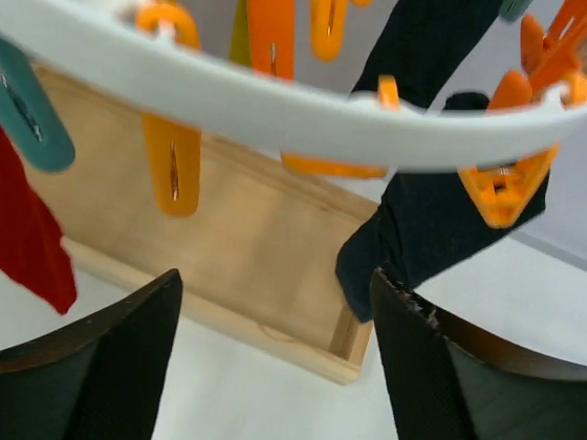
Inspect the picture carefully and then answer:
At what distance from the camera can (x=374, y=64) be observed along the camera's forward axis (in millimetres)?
372

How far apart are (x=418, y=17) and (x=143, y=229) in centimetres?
40.2

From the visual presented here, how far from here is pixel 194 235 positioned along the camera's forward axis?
545 mm

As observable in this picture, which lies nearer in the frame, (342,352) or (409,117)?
(409,117)

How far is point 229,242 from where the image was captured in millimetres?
550

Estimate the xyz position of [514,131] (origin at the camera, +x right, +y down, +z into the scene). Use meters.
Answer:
(0.054, -0.022, 0.102)

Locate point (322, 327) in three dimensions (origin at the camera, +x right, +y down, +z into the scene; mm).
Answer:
(36, 136, 522)

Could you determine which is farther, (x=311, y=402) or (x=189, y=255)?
(x=189, y=255)

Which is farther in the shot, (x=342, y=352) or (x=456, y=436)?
(x=342, y=352)

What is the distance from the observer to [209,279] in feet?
1.710

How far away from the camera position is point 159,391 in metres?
0.125

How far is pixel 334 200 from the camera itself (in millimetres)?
577

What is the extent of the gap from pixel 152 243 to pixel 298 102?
0.481 m

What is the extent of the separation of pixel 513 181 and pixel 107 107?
1.940 ft

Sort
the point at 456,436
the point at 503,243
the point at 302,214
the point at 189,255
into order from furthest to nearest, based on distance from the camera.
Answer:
the point at 503,243
the point at 302,214
the point at 189,255
the point at 456,436

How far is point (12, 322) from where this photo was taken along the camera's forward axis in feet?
1.488

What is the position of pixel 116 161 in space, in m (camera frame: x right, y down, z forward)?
(-0.249, -0.082, 0.572)

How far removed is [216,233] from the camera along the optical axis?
553mm

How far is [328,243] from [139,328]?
1.587ft

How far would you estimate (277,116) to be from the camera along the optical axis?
0.088m

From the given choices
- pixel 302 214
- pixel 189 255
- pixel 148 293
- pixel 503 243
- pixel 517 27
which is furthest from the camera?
pixel 503 243

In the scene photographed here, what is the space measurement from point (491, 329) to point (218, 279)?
0.384m

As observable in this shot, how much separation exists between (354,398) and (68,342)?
0.468m
